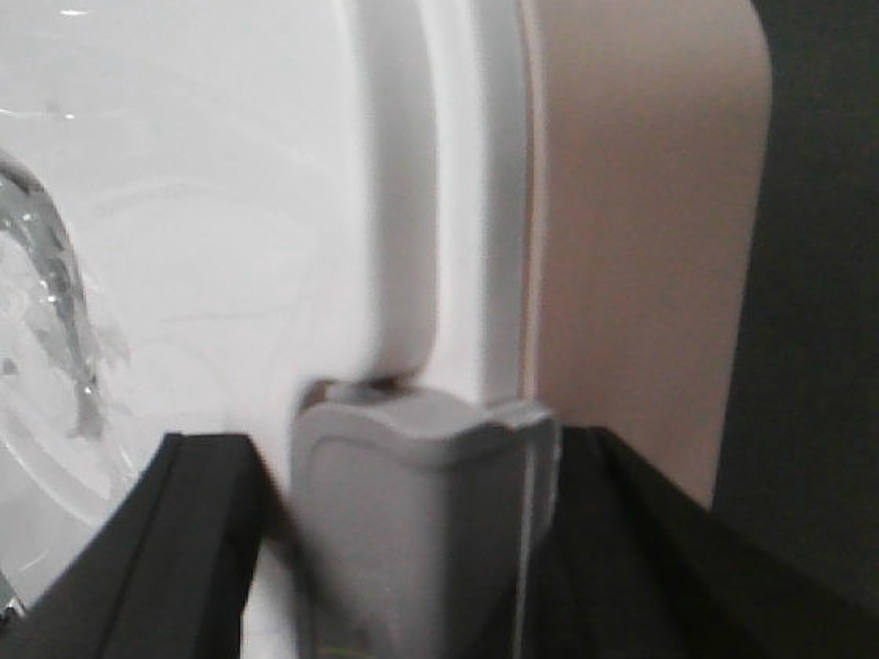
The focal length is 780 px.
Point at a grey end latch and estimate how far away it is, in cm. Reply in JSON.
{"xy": [424, 488], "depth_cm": 8.2}
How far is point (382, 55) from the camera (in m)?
0.084
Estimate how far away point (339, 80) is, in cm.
8.5
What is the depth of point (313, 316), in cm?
9.9
